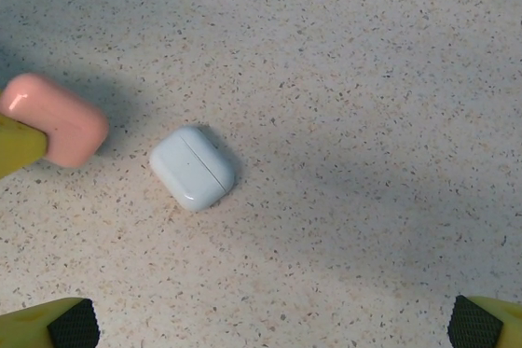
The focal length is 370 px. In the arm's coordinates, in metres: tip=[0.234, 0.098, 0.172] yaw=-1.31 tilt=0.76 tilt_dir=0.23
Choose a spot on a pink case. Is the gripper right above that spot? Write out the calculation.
Pink case: pixel (74, 125)
Where the gripper would land: (265, 300)
Offset right in the image: about -0.117 m
Offset up in the image: about 0.103 m
Image right, in the arm's axes = (cos(yaw), sin(yaw)) = (cos(-1.31), sin(-1.31)) = (0.258, -0.966)
Image up, in the arm's axes = (-sin(yaw), cos(yaw)) = (0.966, 0.258)
Move = offset right * image right + offset up * image up = -0.117 * (0.258, -0.966) + 0.103 * (0.966, 0.258) = (0.069, 0.140) m
Goal = tip + move = (0.234, 0.098) + (0.069, 0.140) = (0.303, 0.238) m
Distance to move = sqrt(0.069^2 + 0.140^2) = 0.156 m
Lined up (within 0.02 m)? 0.156 >= 0.02, so no
